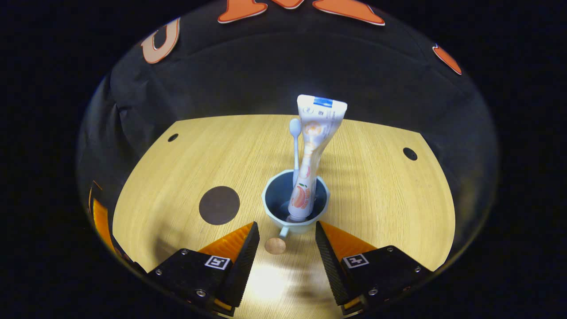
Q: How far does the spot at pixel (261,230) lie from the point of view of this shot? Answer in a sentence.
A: The camera sees the spot at pixel (261,230) at a depth of 0.220 m.
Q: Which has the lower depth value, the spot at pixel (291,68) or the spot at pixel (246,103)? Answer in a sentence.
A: Depth-wise, of the spot at pixel (291,68) and the spot at pixel (246,103), the nearer is the spot at pixel (291,68).
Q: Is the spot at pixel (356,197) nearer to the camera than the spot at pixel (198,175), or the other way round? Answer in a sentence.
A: From the camera's viewpoint, the closer of the spot at pixel (198,175) and the spot at pixel (356,197) is the spot at pixel (356,197).
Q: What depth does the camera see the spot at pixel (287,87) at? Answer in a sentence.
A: From the lens, the spot at pixel (287,87) is about 0.374 m away.
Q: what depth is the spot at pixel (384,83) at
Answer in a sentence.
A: The spot at pixel (384,83) appears at a camera distance of 0.259 m.
